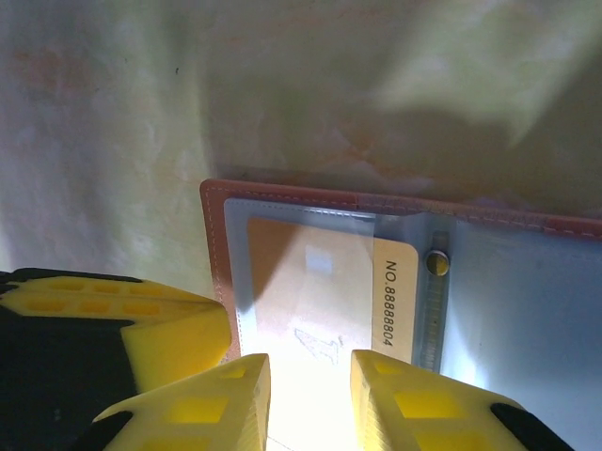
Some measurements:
Figure out whether the point at <24, 327> or the point at <116, 144> is nearer the camera.
=> The point at <24, 327>
How much distance separates the camera from the point at <305, 394>? A rough figure will do.
=> Approx. 12 cm
Depth to the point at <286, 24>, please. A rough figure will do.
=> Approx. 10 cm
Under 7 cm from the camera, the point at <279, 194>? Return a boolean.
=> False
What's the camera's distance to the point at <342, 347>? A rough figure will do.
=> Approx. 11 cm
How far off is the point at <305, 394> from the point at <116, 144>? A rough figure will do.
=> Approx. 13 cm
Where along the depth axis is the point at <427, 328>, counting from the camera? A rough figure will do.
=> Approx. 10 cm
